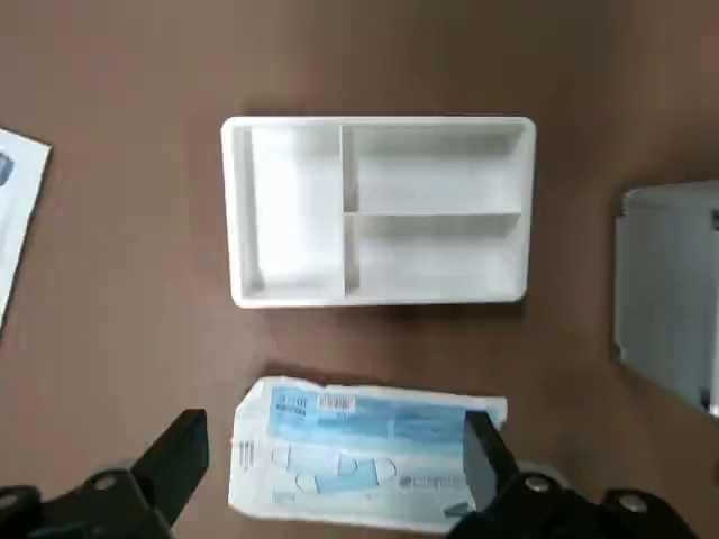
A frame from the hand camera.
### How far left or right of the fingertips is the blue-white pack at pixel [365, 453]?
right 0.8 cm

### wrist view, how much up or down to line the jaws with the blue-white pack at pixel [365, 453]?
down 13.8 cm

